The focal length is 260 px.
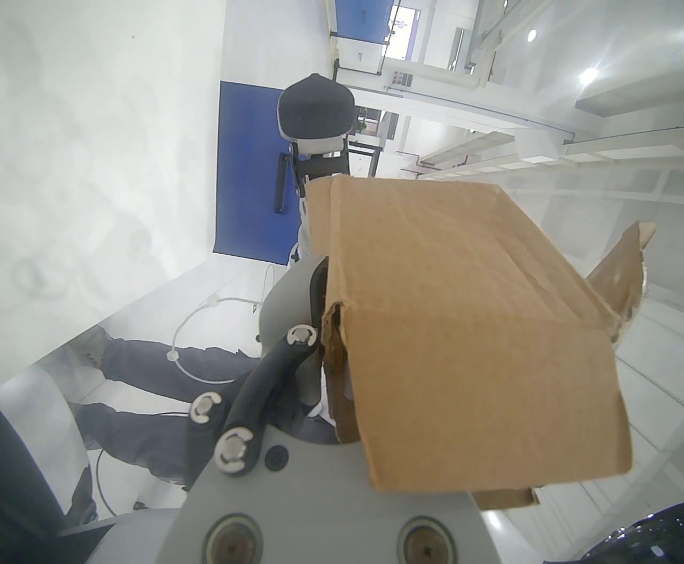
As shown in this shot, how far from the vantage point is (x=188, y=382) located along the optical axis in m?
0.949

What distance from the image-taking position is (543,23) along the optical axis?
12.643ft

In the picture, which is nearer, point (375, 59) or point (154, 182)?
point (154, 182)

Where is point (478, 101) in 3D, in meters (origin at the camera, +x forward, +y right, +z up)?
(4.621, 2.766, 3.410)

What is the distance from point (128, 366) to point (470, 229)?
4.227 feet

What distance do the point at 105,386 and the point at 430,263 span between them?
156.6 centimetres

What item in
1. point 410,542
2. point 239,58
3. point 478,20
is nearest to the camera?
point 410,542

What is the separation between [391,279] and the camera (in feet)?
0.252

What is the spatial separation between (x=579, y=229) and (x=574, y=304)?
6.008 metres

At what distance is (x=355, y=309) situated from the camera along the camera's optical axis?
6.8 centimetres

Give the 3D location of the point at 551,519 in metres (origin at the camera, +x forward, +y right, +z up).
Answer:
(3.036, 2.947, -3.201)

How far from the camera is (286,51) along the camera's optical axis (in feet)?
8.761

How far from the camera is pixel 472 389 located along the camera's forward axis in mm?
60

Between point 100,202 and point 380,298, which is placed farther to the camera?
point 100,202

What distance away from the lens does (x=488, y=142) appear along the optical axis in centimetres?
555.4

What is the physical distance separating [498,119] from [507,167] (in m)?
1.336

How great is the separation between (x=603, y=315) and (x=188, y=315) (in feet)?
6.742

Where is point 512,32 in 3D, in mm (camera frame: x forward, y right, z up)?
(4043, 3186, 4400)

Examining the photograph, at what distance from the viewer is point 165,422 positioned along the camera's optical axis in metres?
0.858

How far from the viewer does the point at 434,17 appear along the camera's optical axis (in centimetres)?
480.4

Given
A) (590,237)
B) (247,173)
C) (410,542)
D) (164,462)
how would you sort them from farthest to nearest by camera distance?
(590,237), (164,462), (247,173), (410,542)

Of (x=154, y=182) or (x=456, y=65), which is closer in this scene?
(x=154, y=182)

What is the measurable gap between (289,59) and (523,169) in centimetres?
526.5
